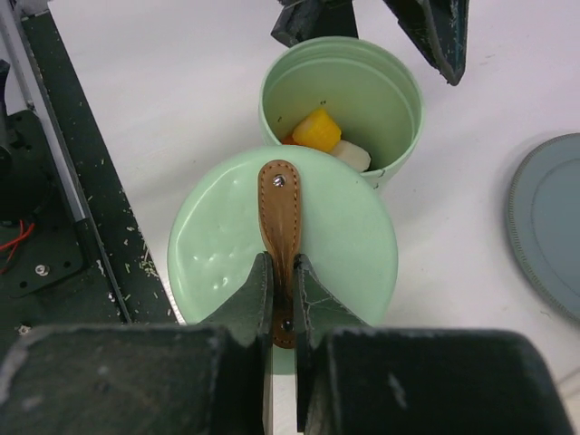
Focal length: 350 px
> Is the camera closer to the surface at <332, 227> than to the surface at <53, 105>?
Yes.
> What distance separates the surface at <173, 39> from the camera? Use a full sentence.
From the viewpoint of this photo, the surface at <173, 39> is 43.1 cm away.
> Determine the distance from the surface at <537, 130> to the surface at <332, 227>. Use a full sentence.
The direct distance between the surface at <537, 130> and the surface at <332, 227> works out to 37.3 cm.
> So how far away from us is the surface at <72, 333> in this picture? Use a full sentence.
From the look of it, the surface at <72, 333> is 3.3 cm from the camera.
> Compute the depth of the surface at <428, 86> in camera coordinates. Use a full sentence.
The camera is separated from the surface at <428, 86> by 41.8 cm.
> What is the distance between the camera and the surface at <537, 130>? Use a full sentence.
In camera coordinates, the surface at <537, 130> has a depth of 40.0 cm.
> Quick check: how far is the surface at <428, 86> from the surface at <72, 333>? Use a full sentence.
A string stretched from the surface at <428, 86> to the surface at <72, 333> would measure 45.9 cm.
